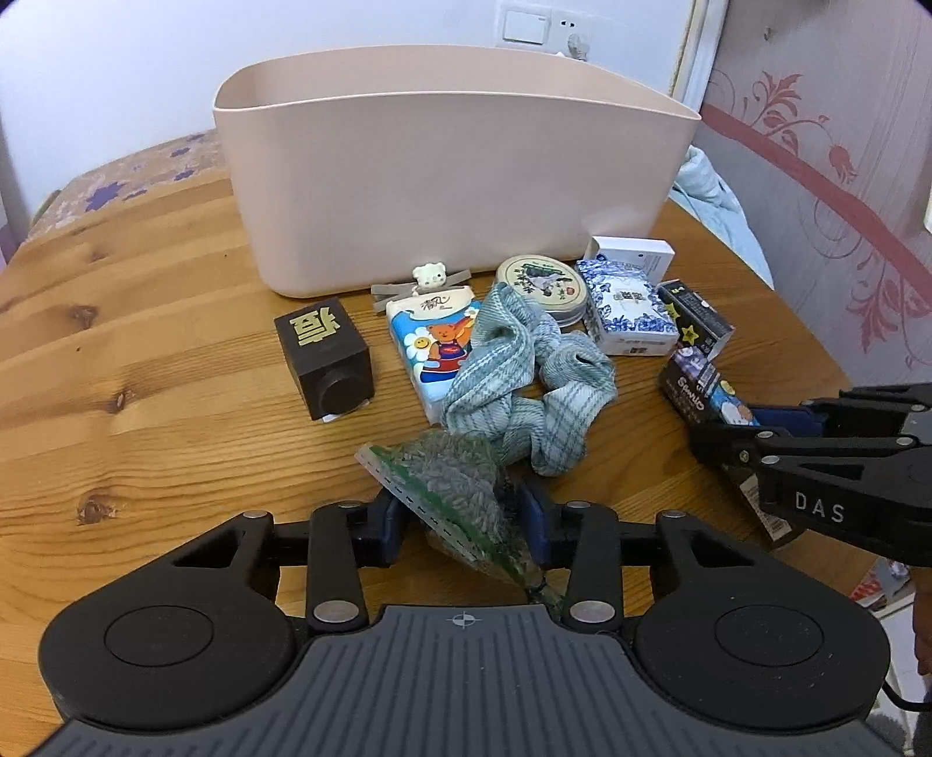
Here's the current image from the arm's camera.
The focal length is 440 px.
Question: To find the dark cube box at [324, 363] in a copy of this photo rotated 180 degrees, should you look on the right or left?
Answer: Right

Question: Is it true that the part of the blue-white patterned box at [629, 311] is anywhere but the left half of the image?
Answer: Yes

